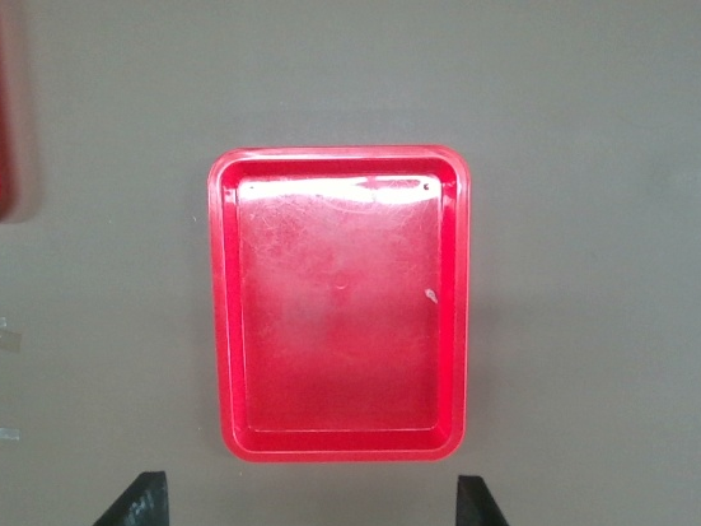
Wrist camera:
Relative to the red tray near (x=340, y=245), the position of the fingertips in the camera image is lower.
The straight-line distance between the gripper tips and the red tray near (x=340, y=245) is 38.9 centimetres.
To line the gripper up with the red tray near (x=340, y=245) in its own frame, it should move 0.3 centimetres right and 8.4 centimetres up.
